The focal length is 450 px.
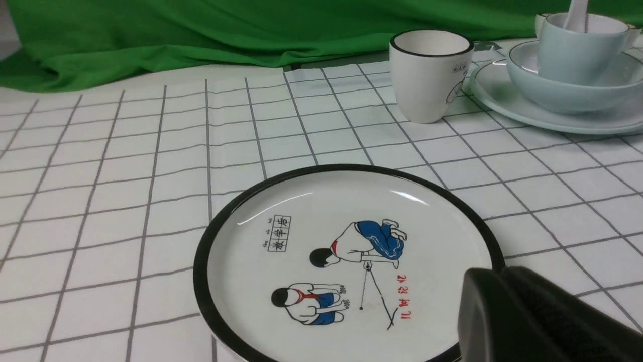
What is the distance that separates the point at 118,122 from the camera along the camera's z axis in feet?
1.626

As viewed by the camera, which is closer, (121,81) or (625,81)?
(625,81)

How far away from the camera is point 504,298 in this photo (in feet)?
0.323

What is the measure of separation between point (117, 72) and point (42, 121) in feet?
0.396

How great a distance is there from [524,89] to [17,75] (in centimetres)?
62.1

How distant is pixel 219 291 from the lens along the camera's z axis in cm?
28.0

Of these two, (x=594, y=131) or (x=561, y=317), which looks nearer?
(x=561, y=317)

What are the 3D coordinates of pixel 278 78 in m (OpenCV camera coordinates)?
(-0.058, -0.140, 0.587)

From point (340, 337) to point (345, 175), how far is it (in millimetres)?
143

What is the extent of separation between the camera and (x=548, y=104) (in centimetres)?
44.9

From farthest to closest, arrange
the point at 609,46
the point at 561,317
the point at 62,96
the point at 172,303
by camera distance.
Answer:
the point at 62,96
the point at 609,46
the point at 172,303
the point at 561,317

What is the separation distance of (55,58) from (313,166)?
1.377 feet

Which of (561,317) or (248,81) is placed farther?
(248,81)

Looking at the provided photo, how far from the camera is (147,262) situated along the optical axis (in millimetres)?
319

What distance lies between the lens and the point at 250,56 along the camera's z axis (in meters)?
0.607

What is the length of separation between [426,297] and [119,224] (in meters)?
0.237

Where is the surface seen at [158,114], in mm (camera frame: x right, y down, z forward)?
(-184, -81, 509)

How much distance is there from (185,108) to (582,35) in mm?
405

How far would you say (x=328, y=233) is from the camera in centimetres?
33.4

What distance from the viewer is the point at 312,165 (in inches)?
16.45

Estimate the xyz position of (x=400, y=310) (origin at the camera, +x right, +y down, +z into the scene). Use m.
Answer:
(0.047, 0.076, 0.277)

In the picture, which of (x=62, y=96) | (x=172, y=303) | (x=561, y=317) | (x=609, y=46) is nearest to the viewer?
(x=561, y=317)

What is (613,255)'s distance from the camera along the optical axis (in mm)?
317
